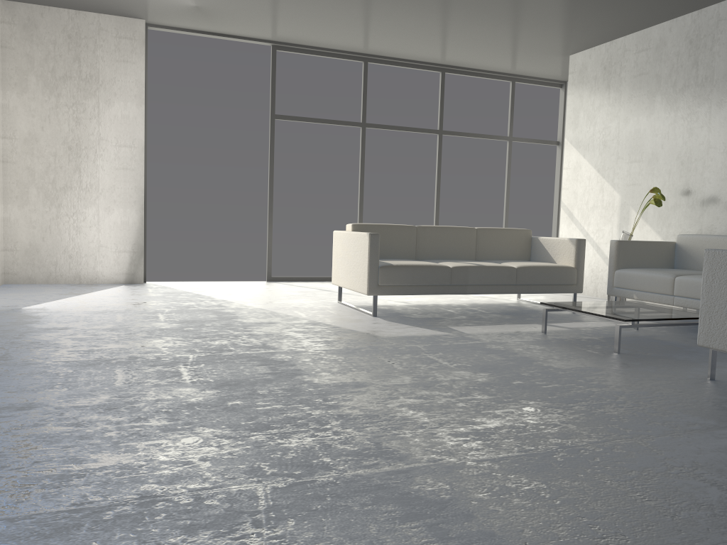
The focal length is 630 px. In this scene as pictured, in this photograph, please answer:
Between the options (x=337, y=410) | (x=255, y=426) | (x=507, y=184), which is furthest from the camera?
(x=507, y=184)

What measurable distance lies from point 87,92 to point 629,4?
15.7 feet

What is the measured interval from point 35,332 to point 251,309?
1538 mm

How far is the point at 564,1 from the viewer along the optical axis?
5.10 m

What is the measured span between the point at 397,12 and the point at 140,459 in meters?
4.78

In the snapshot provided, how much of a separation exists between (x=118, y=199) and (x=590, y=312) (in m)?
4.43

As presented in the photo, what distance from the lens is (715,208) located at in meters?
5.03

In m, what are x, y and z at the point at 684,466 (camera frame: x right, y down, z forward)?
(0.91, 0.55, 1.78)

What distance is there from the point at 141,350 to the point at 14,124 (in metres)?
3.67

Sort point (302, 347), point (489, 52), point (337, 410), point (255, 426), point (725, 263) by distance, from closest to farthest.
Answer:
point (255, 426) → point (337, 410) → point (725, 263) → point (302, 347) → point (489, 52)

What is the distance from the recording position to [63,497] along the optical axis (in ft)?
4.79

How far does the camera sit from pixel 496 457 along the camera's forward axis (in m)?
1.80

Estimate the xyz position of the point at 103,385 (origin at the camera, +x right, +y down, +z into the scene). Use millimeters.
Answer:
(-1001, 436, 2423)

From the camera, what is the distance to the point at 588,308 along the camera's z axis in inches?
150

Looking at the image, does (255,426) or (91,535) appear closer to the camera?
(91,535)

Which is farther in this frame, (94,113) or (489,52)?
(489,52)

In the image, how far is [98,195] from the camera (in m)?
5.91

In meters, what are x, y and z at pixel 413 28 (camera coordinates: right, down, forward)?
(0.47, -2.29, 5.91)

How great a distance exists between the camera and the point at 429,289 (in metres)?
4.58

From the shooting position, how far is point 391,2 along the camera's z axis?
5248 millimetres

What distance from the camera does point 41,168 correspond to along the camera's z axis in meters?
5.72

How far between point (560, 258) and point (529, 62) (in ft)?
9.30

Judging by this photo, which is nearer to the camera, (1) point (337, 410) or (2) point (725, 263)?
(1) point (337, 410)
